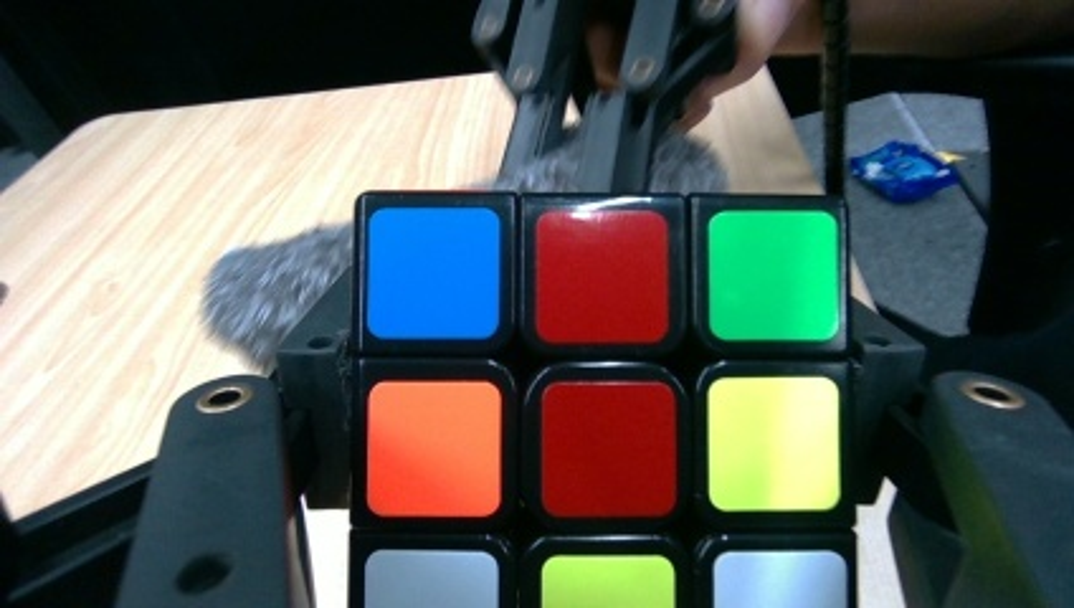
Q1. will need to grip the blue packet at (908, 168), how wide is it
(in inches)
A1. approximately 6.6 in

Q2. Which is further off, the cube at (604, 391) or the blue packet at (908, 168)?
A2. the blue packet

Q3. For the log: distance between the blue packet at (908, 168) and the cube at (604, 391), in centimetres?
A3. approximately 149.4 cm

